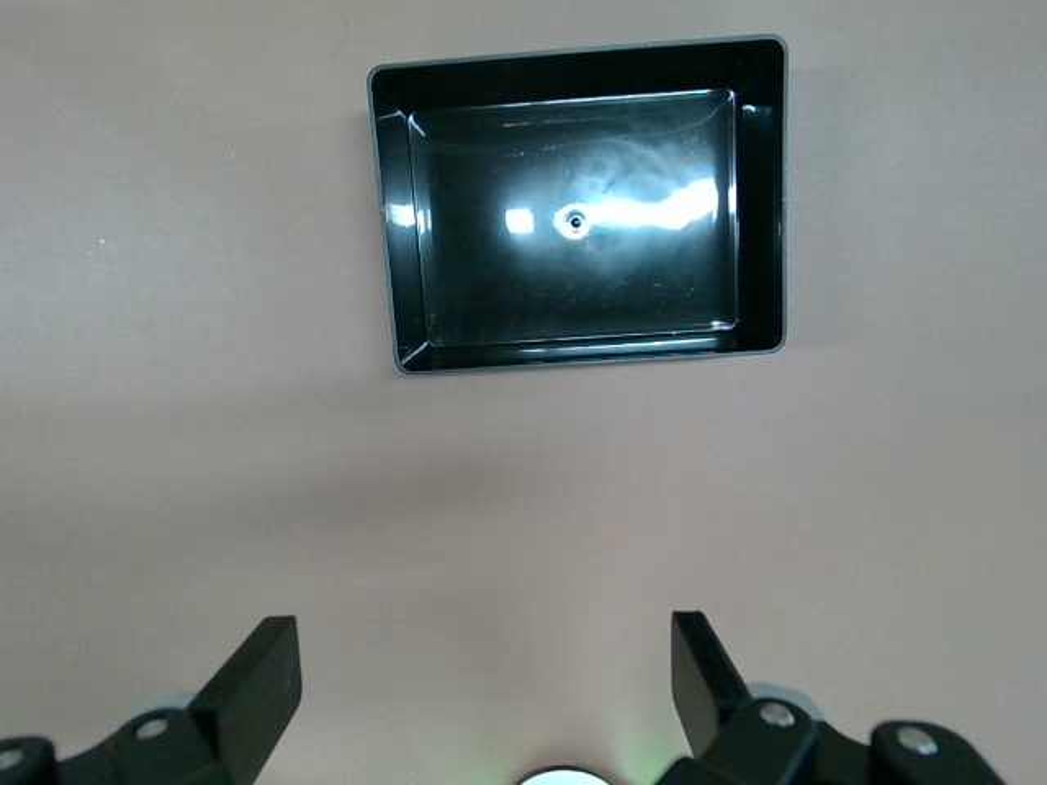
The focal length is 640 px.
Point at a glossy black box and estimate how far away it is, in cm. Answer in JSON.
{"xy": [583, 203], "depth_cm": 59.7}
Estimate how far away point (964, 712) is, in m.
0.68
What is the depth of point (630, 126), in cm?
58.4
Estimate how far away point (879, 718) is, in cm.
68.5
